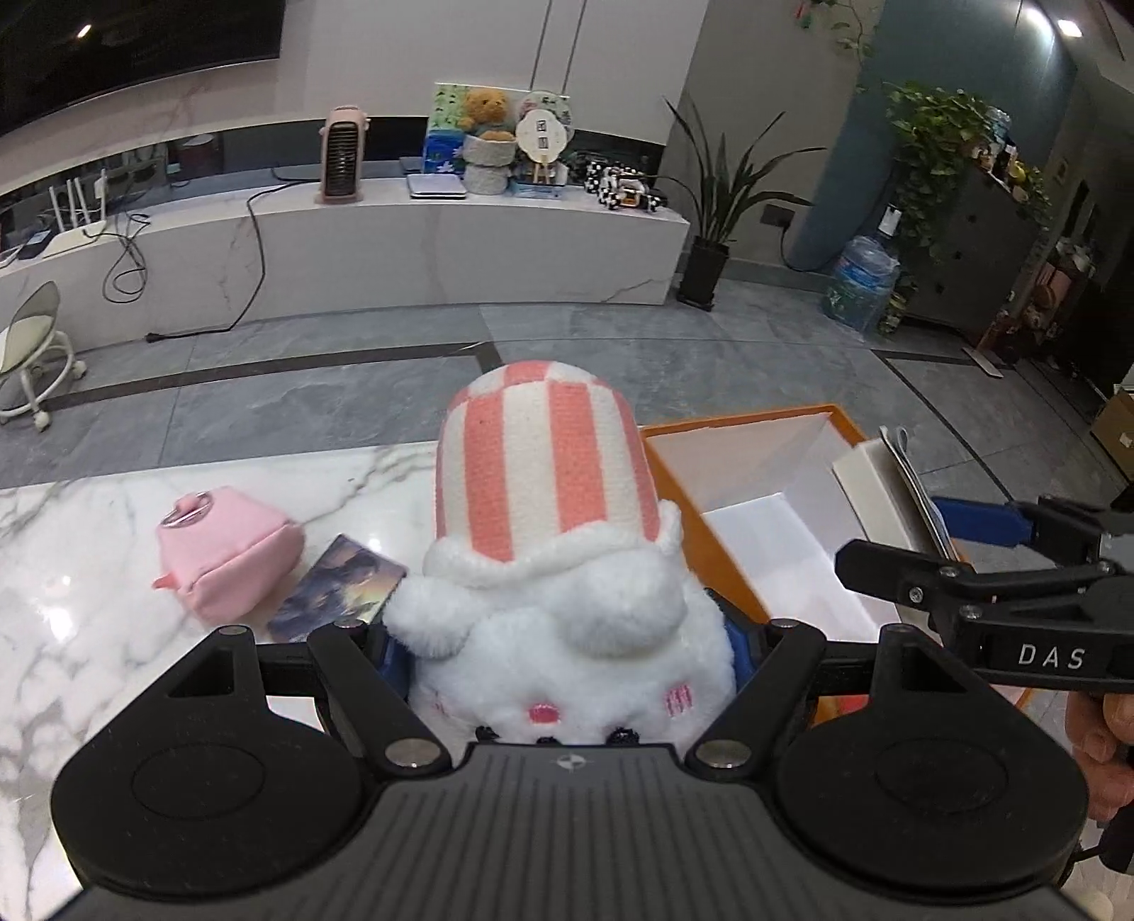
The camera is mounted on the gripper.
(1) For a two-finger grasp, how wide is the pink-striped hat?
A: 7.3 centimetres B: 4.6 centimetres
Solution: B
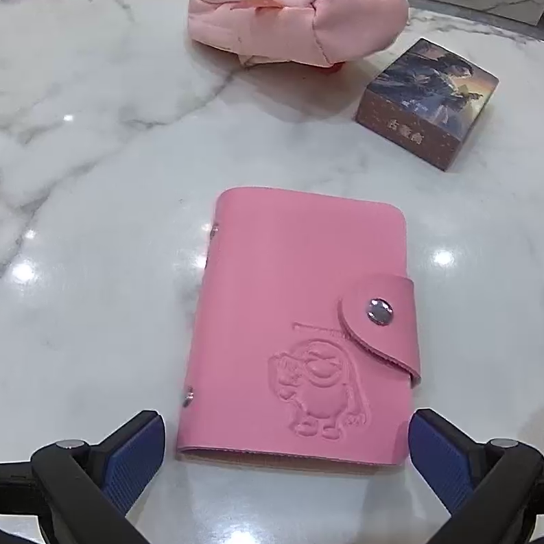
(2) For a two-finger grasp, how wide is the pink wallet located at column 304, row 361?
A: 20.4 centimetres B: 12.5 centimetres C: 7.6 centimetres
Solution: C
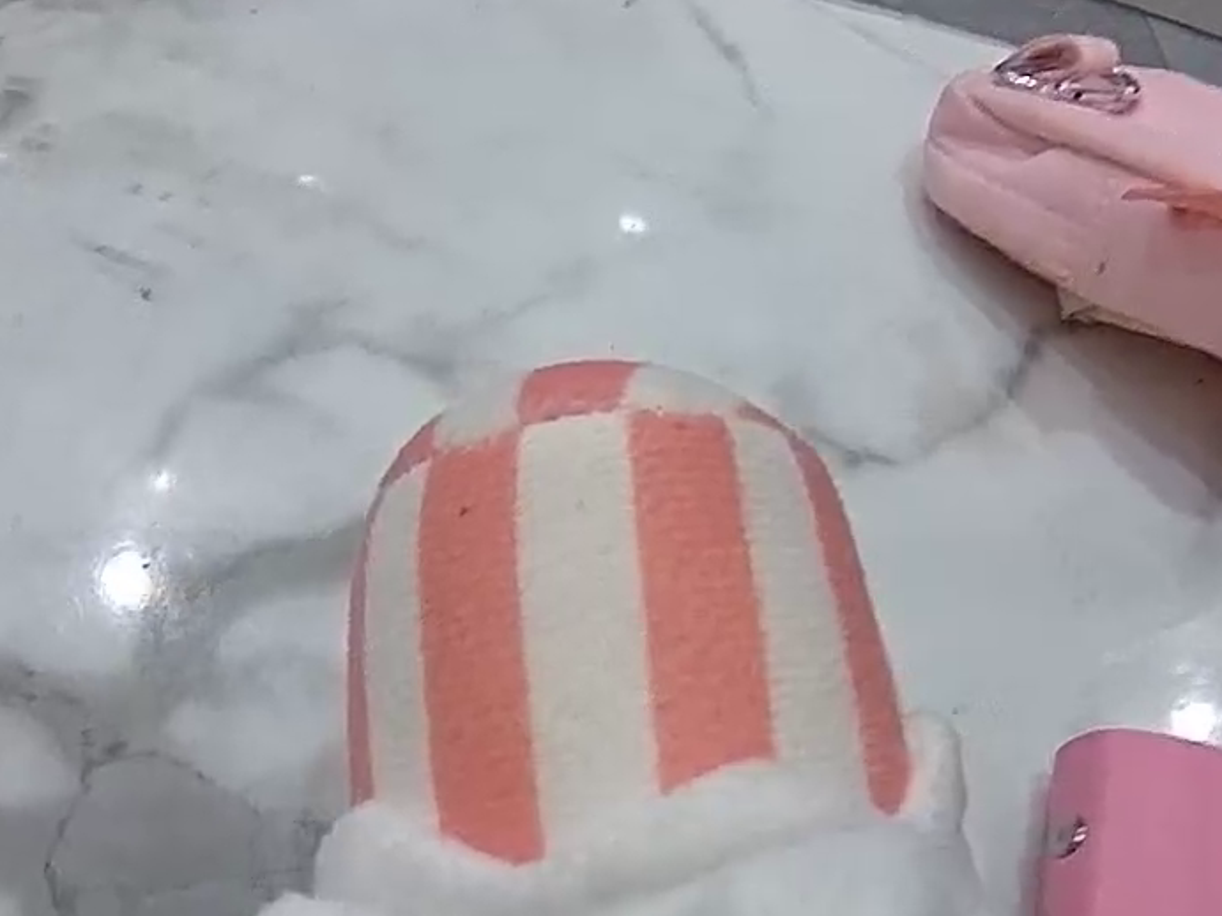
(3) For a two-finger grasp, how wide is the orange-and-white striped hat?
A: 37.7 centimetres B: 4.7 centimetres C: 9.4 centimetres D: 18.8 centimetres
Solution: B
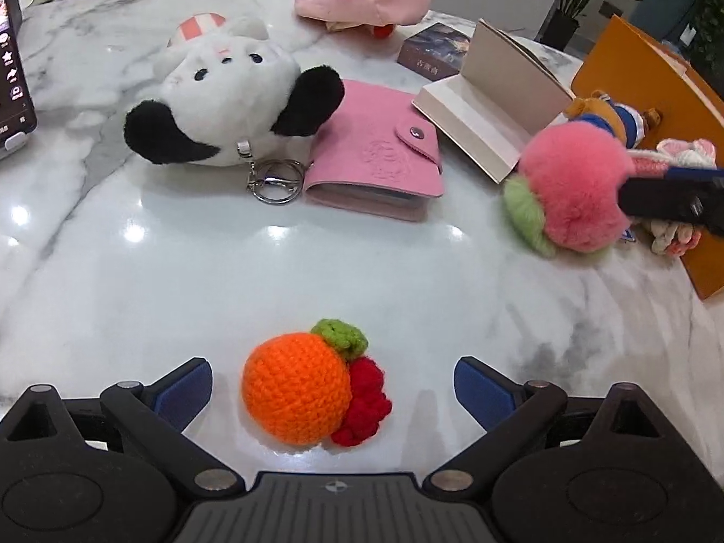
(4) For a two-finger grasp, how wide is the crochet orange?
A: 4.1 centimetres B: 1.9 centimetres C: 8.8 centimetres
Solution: A
